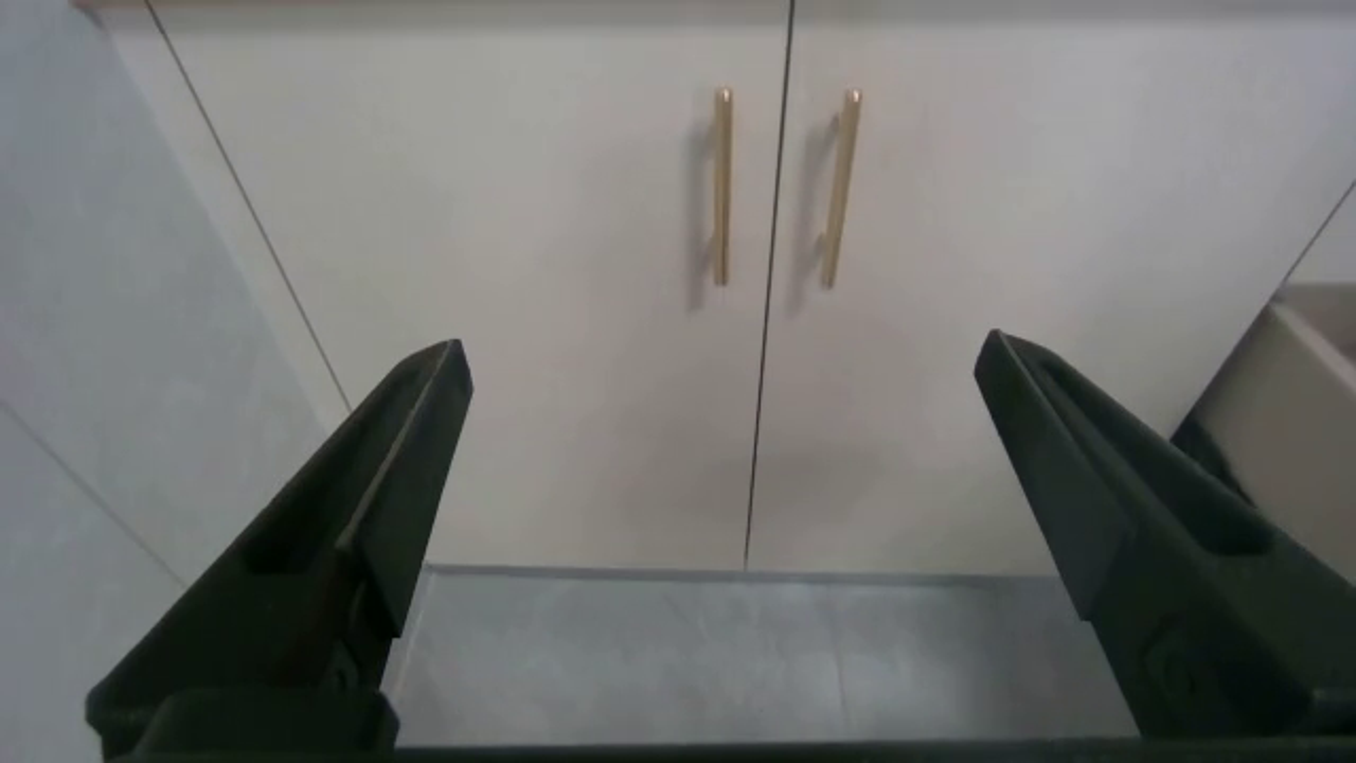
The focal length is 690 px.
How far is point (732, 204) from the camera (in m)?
0.452
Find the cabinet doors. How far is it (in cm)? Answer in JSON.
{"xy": [784, 318], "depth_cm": 51.7}
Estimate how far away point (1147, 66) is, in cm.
38.8
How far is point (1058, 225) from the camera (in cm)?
46.1
